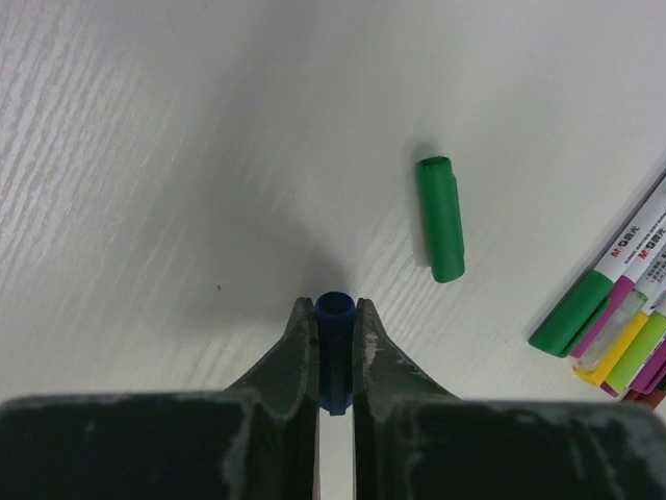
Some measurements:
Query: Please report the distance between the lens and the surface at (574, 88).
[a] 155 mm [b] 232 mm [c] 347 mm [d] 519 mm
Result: [a]
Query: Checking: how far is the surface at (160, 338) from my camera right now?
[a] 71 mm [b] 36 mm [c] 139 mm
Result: [c]
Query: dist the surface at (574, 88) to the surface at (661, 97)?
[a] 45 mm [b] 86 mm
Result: [a]
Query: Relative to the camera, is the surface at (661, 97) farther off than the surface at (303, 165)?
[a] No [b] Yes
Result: [b]
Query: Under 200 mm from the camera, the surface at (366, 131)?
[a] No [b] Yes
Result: [b]
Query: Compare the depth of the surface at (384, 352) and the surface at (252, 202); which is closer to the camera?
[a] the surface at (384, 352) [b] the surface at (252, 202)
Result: [a]
